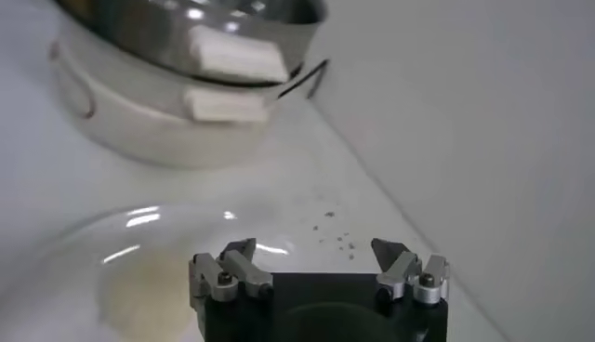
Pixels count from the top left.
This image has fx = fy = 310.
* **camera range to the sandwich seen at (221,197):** Sandwich not visible.
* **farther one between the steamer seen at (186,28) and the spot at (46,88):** The spot at (46,88).
